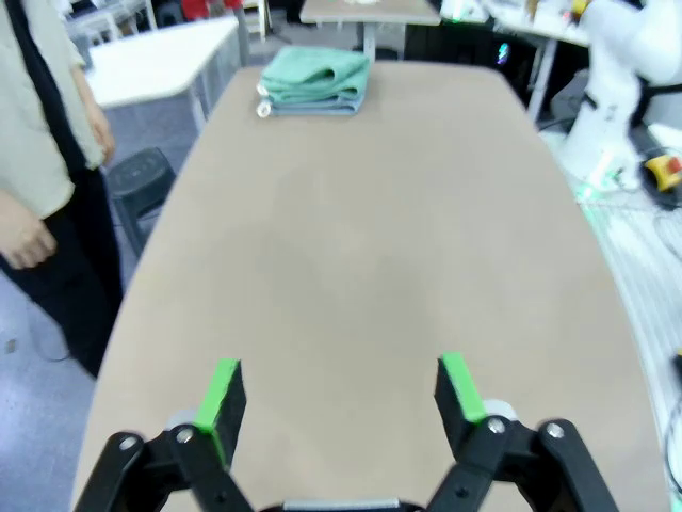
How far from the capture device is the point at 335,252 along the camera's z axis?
0.443 m

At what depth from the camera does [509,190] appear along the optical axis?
506 millimetres

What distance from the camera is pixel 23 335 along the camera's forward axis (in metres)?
1.366

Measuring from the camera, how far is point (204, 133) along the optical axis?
62.2cm

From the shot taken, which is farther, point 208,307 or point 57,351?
point 57,351

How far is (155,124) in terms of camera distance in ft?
7.786

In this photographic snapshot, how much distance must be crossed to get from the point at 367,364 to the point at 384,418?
56mm

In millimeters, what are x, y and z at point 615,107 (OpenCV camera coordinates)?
(539, -305, 576)

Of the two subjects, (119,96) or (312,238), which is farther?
(119,96)

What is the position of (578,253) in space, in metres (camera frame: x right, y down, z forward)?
(0.306, -0.013, 0.433)

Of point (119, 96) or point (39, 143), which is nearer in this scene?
point (39, 143)

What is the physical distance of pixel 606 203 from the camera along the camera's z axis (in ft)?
2.266

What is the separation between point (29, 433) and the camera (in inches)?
42.80

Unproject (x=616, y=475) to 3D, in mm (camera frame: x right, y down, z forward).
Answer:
(266, 204, 263)

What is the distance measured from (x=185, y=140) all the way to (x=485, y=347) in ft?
7.622

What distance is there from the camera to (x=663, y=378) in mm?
449

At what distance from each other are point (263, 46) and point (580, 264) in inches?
146.38

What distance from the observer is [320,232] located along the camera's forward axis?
0.464m

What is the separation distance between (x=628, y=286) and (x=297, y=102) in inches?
26.76

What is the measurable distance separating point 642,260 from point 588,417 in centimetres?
48.3

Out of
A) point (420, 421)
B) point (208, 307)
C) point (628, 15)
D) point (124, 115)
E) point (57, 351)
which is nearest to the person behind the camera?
point (420, 421)

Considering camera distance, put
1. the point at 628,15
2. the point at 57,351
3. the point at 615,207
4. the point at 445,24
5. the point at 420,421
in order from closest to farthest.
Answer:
the point at 420,421, the point at 628,15, the point at 615,207, the point at 57,351, the point at 445,24

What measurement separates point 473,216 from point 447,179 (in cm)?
7.5
